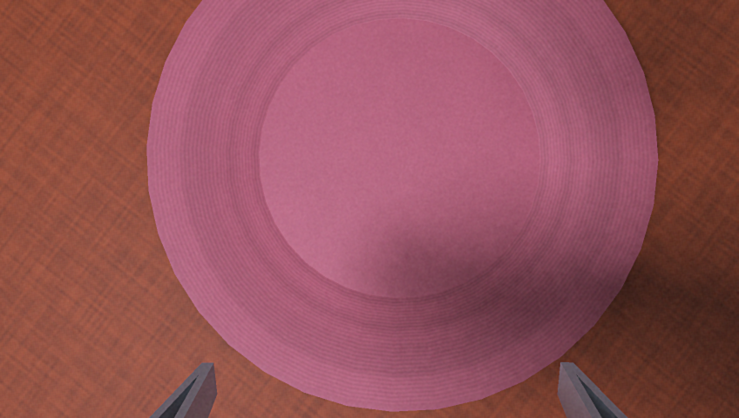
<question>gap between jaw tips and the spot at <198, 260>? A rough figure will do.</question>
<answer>Something like 6 in.</answer>
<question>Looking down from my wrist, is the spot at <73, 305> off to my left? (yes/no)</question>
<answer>Yes</answer>
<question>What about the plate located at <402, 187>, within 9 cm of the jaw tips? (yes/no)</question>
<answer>No</answer>
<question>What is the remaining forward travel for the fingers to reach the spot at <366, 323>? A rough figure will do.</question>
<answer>Estimated 5 in.</answer>
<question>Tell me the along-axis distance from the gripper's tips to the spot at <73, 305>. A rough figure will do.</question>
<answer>5 in ahead.</answer>
